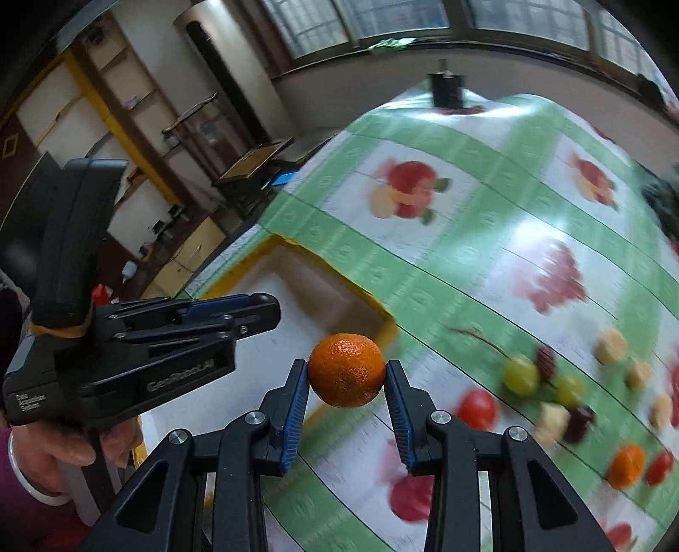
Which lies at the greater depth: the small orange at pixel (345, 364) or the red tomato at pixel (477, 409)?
the red tomato
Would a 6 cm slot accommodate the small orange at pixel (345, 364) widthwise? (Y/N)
Y
